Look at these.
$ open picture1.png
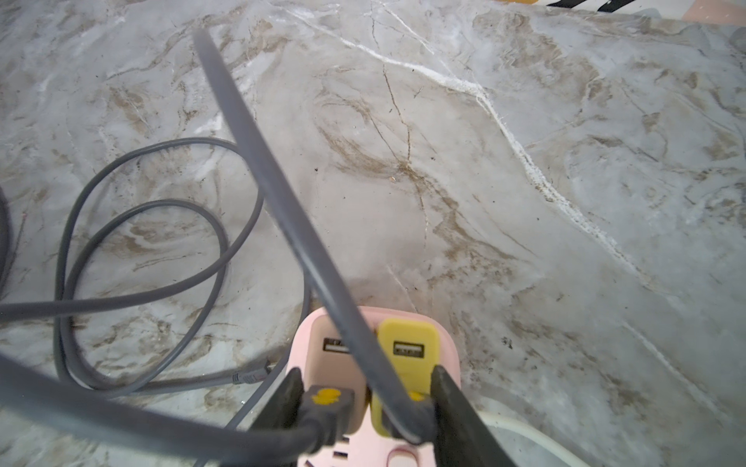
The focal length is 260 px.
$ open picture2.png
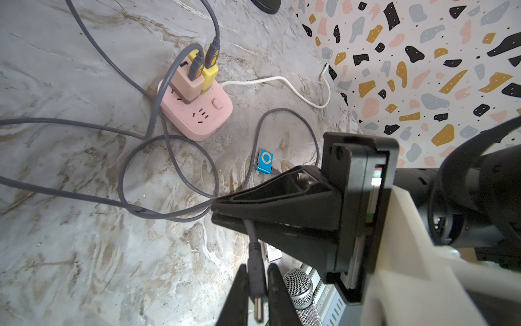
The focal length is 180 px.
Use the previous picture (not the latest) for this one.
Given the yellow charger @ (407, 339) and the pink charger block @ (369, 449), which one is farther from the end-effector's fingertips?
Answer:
The pink charger block.
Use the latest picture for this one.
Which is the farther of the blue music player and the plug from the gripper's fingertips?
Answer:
The blue music player.
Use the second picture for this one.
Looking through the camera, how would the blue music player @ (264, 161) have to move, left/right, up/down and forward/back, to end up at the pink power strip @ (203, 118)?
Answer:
9.8 cm left, 6.1 cm up, 6.3 cm back.
